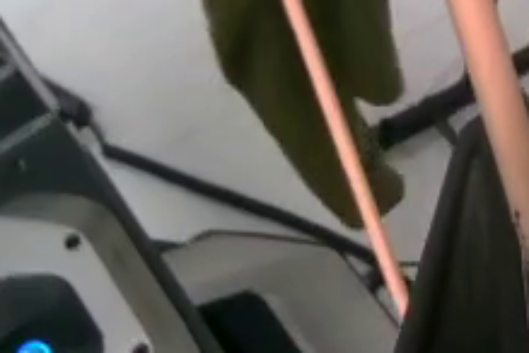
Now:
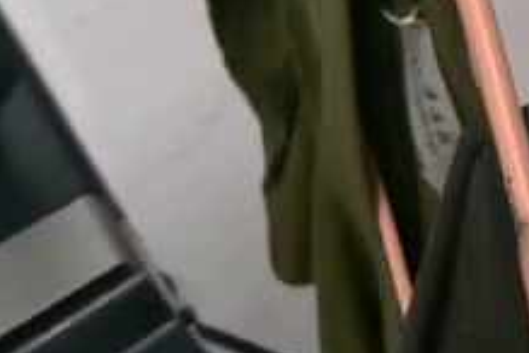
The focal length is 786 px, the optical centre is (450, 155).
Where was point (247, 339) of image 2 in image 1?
[164, 163]
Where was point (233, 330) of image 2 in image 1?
[147, 153]
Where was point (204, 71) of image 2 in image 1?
out of view
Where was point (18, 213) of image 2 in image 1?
out of view
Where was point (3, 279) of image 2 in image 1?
out of view
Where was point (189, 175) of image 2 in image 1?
out of view
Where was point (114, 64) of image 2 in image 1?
out of view
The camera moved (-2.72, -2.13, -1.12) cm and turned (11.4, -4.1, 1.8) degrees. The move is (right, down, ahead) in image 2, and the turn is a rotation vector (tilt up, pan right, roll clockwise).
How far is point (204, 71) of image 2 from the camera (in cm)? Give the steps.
In image 1: out of view, so can't triangulate
Estimated depth ≈ 149.2 cm
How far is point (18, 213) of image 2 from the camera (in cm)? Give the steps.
In image 1: out of view, so can't triangulate
Estimated depth ≈ 42.1 cm
